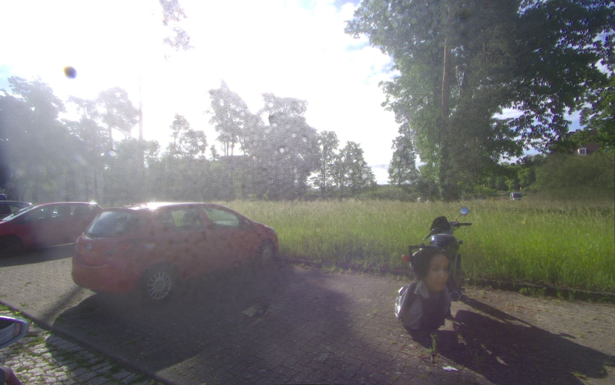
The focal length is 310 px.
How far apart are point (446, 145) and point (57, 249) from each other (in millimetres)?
22534

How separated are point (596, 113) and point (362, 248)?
48.4 meters

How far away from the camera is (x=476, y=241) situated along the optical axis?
592 cm

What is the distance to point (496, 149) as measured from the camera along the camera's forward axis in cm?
2260

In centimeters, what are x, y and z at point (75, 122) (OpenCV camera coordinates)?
(-5310, -1660, 7176)

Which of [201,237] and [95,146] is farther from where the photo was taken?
[95,146]

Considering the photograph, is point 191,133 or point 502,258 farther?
point 191,133

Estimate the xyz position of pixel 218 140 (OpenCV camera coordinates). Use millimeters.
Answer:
(-16014, -9871, 56107)

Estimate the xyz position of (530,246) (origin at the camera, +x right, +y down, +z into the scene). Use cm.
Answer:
(386, 80, 544)

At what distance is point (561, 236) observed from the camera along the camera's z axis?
20.1 feet

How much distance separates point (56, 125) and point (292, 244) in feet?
184

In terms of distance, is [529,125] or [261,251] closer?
[261,251]

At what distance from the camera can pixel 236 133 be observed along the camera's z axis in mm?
49606

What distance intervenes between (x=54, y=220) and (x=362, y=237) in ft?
31.4

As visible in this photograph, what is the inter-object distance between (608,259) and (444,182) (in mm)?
19099

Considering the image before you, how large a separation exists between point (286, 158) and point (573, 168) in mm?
66746

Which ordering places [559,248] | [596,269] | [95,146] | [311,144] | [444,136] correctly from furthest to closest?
[95,146] → [311,144] → [444,136] → [559,248] → [596,269]

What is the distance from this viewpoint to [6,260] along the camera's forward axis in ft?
27.2

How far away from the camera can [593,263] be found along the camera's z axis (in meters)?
5.03

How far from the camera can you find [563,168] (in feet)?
244

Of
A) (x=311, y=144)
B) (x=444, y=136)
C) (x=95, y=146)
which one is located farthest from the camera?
(x=95, y=146)

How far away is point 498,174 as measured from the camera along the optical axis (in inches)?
891

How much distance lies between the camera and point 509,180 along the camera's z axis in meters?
22.6
